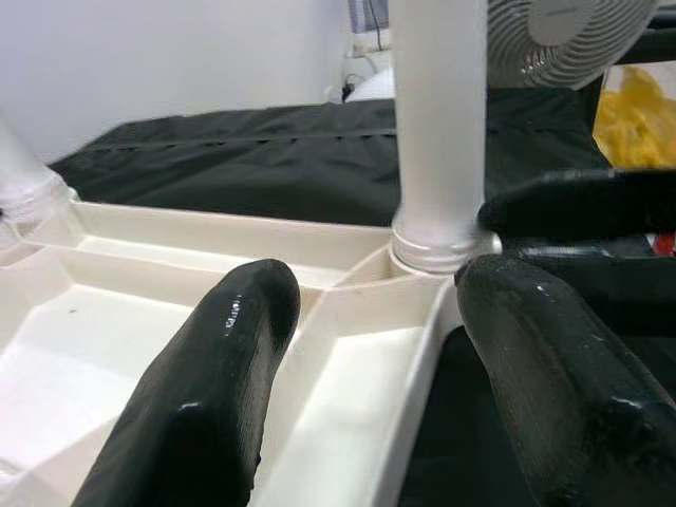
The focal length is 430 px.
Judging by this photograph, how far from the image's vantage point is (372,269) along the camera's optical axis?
233 mm

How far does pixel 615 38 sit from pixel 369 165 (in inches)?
15.15

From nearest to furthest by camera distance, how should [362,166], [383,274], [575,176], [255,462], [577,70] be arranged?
[255,462]
[575,176]
[383,274]
[362,166]
[577,70]

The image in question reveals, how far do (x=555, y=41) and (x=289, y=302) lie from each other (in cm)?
58.9

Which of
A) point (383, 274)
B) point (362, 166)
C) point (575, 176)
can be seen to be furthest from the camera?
point (362, 166)

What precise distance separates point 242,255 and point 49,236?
0.17 meters

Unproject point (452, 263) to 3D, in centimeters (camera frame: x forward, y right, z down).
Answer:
(21.1, 5.5, 0.4)

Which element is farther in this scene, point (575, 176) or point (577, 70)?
point (577, 70)

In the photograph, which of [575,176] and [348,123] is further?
[348,123]

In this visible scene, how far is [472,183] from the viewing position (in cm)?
20.7

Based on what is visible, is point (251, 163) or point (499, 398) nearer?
point (499, 398)

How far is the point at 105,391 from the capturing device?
0.708 feet

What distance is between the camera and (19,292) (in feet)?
0.92

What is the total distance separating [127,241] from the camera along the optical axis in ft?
1.11

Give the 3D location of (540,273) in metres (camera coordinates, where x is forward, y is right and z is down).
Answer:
(0.073, 0.034, 0.003)

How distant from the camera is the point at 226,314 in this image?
6.8cm

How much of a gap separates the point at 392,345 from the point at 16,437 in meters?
0.18

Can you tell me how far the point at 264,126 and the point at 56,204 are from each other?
23.6 cm

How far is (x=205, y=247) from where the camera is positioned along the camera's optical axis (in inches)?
12.00

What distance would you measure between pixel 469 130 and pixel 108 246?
0.943 ft

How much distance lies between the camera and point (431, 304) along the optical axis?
0.20 meters

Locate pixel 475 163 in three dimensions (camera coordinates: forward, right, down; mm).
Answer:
(203, 64, -44)

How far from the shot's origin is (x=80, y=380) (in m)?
0.23
